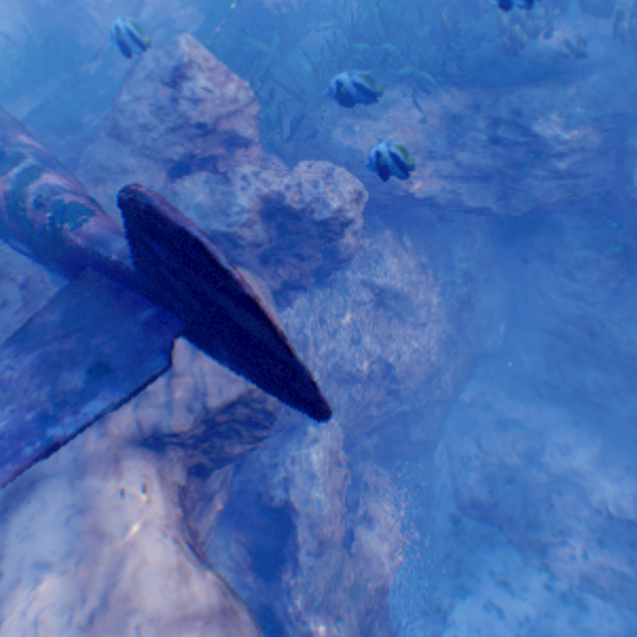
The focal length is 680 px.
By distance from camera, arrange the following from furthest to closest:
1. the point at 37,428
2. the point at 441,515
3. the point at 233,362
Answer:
the point at 441,515, the point at 233,362, the point at 37,428

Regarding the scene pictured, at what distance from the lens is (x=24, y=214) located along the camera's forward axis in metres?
6.85

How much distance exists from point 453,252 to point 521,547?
5.37m

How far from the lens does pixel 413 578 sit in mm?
16499

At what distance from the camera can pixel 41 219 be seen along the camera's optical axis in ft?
21.6

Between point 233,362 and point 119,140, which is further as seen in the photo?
point 119,140

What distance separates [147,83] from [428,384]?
250 inches

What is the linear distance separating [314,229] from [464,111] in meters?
4.24

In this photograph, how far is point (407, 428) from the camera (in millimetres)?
11901

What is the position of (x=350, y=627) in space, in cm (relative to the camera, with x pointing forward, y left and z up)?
(873, -41, -345)

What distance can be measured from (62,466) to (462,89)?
823 centimetres

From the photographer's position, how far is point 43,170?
7.04 m

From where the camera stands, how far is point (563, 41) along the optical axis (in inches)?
395

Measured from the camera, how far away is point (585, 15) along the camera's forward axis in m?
10.6

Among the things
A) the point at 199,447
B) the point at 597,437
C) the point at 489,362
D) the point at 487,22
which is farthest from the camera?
the point at 489,362

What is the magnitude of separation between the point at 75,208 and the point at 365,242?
494 centimetres

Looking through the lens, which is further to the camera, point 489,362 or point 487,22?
point 489,362

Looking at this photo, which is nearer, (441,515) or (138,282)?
(138,282)

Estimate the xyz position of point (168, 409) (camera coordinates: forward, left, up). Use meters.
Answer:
(6.61, 1.35, -0.76)

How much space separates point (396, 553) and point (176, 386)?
4904mm

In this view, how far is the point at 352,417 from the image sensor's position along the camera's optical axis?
1030cm

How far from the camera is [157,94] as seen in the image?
26.6 ft

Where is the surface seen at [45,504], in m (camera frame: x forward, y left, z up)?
(6.02, 2.17, -1.41)
